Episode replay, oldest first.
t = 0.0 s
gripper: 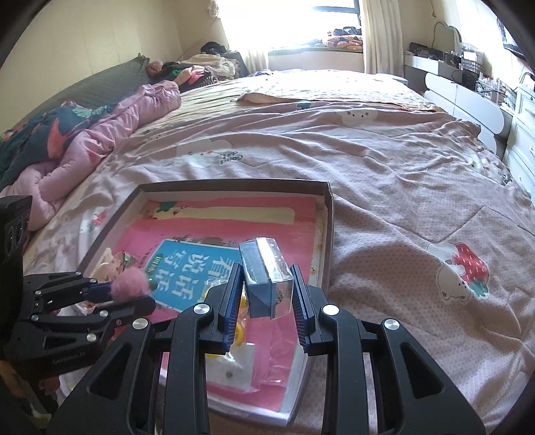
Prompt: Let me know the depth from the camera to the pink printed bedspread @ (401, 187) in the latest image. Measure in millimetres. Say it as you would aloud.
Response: Two hundred twenty-three millimetres

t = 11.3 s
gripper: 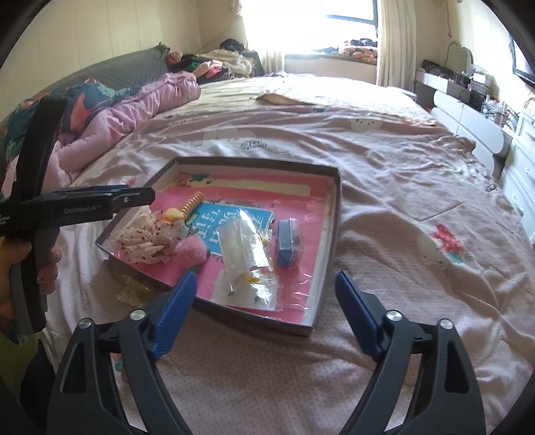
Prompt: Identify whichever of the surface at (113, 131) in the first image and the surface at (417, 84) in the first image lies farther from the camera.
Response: The surface at (417, 84) in the first image

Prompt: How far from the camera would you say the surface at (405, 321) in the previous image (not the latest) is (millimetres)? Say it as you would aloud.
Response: One hundred twenty-seven millimetres

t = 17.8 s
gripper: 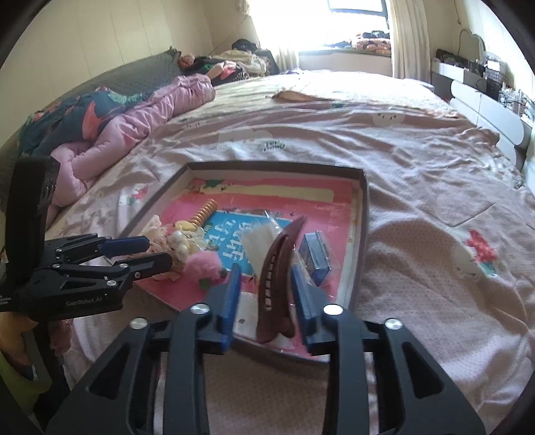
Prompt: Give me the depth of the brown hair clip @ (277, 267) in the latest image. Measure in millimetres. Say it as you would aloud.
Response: One hundred nineteen millimetres

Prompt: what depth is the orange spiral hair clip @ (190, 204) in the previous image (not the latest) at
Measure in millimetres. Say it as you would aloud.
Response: Two hundred eighty-six millimetres

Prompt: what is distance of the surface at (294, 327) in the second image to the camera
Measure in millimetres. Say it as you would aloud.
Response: One hundred forty-three millimetres

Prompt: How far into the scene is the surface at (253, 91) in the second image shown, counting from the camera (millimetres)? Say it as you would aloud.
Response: Nine hundred sixty-five millimetres

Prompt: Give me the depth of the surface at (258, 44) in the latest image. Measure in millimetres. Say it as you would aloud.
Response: One thousand nine hundred thirty-three millimetres

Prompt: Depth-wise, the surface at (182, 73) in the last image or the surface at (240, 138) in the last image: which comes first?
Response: The surface at (240, 138) in the last image

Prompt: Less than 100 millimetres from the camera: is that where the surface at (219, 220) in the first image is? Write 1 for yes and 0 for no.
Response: 0

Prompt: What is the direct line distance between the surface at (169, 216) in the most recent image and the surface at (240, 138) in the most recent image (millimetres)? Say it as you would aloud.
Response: Two hundred sixty-one millimetres

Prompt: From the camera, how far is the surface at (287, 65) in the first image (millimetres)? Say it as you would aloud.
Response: Two thousand twenty-five millimetres

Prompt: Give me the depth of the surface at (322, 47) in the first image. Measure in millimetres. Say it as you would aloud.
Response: One thousand seven hundred fifty-five millimetres

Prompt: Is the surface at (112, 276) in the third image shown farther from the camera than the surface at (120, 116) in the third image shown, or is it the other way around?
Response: The surface at (120, 116) in the third image shown

